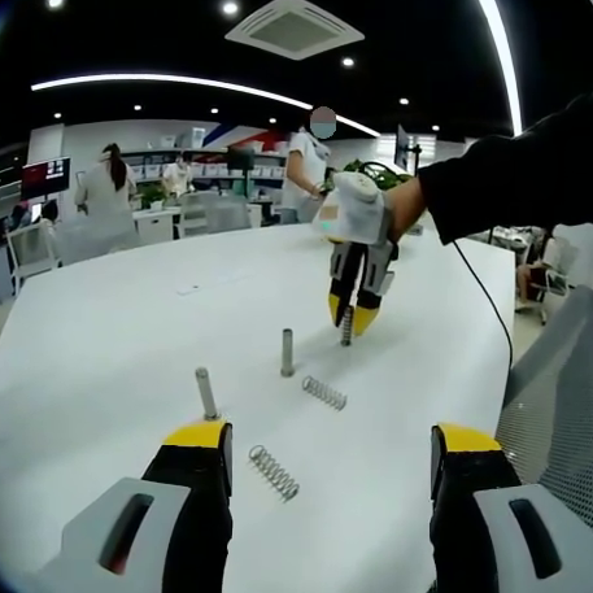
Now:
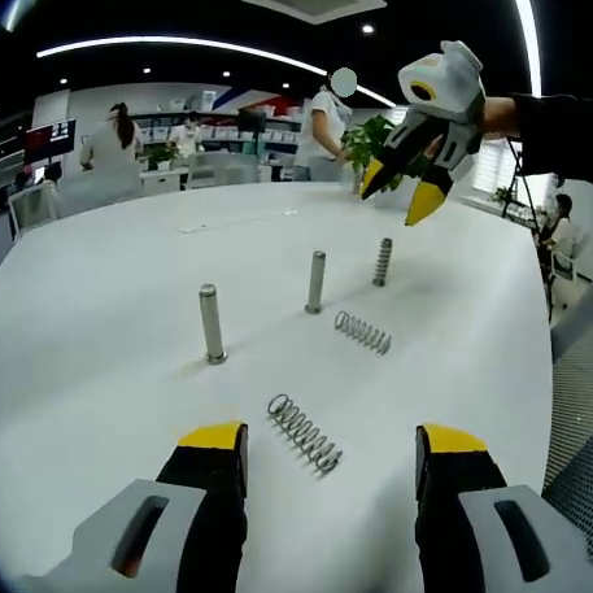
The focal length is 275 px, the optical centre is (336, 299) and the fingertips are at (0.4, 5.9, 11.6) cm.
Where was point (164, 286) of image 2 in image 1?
[160, 346]
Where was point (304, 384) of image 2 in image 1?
[276, 436]
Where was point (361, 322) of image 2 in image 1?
[323, 385]
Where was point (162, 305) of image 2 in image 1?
[161, 367]
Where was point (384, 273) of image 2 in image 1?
[349, 335]
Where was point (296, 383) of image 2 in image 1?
[271, 435]
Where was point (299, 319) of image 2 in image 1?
[275, 380]
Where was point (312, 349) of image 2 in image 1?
[285, 408]
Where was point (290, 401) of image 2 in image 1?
[264, 450]
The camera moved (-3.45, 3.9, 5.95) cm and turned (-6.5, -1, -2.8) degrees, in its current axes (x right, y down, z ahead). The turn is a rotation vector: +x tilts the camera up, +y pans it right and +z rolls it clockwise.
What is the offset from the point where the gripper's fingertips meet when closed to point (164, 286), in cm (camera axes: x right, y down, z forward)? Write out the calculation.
In image 1: (160, 346)
Lens distortion: too large to triangulate
Depth ~ 27.0 cm
Right of the camera ~ -19.8 cm
Down from the camera ~ -1.5 cm
Offset = (right, down, depth) - fingertips = (-19.8, -1.5, 27.0) - (0.4, 5.9, 11.6) = (-20.2, -7.4, 15.4) cm
Would closing now pinch that exact spot? no
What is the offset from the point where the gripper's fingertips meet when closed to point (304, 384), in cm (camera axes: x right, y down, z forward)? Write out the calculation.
In image 1: (276, 436)
Lens distortion: too large to triangulate
Depth ~ 18.1 cm
Right of the camera ~ -2.2 cm
Down from the camera ~ 5.8 cm
Offset = (right, down, depth) - fingertips = (-2.2, 5.8, 18.1) - (0.4, 5.9, 11.6) = (-2.6, -0.1, 6.5) cm
Would closing now pinch that exact spot? no
